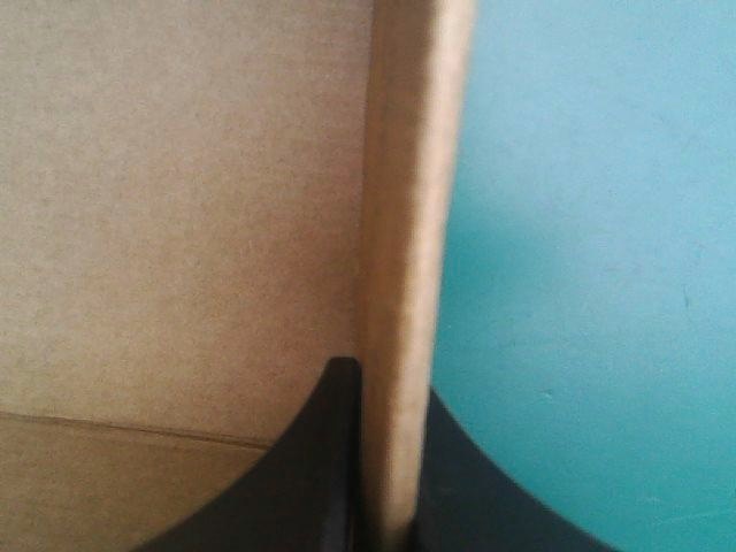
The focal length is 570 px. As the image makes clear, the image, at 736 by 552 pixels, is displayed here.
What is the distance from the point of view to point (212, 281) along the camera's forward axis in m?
0.166

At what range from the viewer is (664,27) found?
0.469 feet

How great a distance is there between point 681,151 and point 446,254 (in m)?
0.067

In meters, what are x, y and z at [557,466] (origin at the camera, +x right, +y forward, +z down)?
(0.058, 0.175, 0.066)

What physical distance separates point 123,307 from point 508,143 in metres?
0.120

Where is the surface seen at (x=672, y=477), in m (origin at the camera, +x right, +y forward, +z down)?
(0.093, 0.174, 0.069)

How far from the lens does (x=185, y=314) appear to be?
16.9 cm

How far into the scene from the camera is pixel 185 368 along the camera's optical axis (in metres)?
0.174

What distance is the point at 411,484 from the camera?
75 millimetres

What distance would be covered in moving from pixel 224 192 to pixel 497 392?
0.324ft

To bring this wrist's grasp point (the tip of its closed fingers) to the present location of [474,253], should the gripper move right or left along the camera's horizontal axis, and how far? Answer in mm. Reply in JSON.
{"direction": "right", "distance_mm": 29}

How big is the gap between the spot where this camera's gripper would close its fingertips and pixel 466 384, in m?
0.056

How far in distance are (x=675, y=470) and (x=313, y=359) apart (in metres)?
0.115

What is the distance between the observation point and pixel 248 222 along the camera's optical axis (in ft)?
0.529

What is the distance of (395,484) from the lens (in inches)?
3.08

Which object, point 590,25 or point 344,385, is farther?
point 590,25

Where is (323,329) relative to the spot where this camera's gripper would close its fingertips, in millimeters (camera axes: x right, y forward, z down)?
(-14, 45, -8)

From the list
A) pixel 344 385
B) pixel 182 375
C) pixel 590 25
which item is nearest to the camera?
pixel 344 385

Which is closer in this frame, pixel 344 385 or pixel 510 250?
pixel 344 385

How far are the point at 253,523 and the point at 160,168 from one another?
0.117 m

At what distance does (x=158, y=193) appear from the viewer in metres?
0.160

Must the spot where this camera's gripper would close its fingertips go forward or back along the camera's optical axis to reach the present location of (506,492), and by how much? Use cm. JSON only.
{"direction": "back", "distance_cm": 5.0}

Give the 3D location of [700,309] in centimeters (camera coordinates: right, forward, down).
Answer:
(9.4, 16.1, 1.7)

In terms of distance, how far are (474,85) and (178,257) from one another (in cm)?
9.5

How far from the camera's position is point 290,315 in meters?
0.168

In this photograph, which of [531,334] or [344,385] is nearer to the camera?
[344,385]

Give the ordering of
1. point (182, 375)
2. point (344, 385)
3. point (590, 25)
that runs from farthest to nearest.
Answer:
point (182, 375), point (590, 25), point (344, 385)
